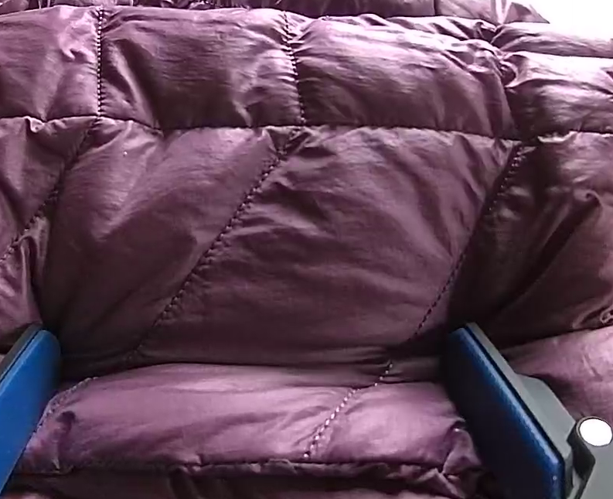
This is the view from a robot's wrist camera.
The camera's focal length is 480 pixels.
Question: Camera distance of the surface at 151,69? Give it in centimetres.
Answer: I'd say 11.6cm.

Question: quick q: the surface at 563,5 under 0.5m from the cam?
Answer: yes

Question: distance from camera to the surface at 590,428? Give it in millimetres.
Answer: Maybe 71mm.

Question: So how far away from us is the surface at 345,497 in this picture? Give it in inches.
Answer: Estimated at 3.4in.

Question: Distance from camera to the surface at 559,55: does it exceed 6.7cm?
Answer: yes

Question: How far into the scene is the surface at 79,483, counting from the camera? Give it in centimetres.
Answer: The depth is 8.8cm.

